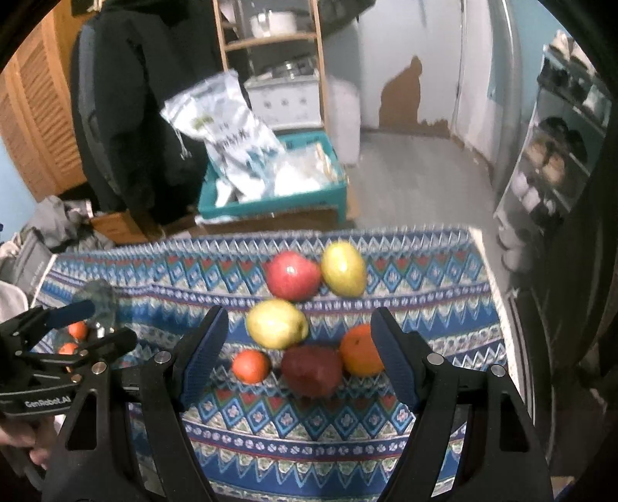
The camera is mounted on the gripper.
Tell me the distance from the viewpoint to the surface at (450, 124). approximately 51.4 inches
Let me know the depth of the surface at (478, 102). approximately 38.6 inches
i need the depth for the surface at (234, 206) approximately 20.4 inches
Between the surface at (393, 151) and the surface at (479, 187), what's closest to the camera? the surface at (479, 187)
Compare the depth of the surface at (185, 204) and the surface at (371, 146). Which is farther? the surface at (371, 146)
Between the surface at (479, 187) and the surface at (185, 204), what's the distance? approximately 58.7 inches
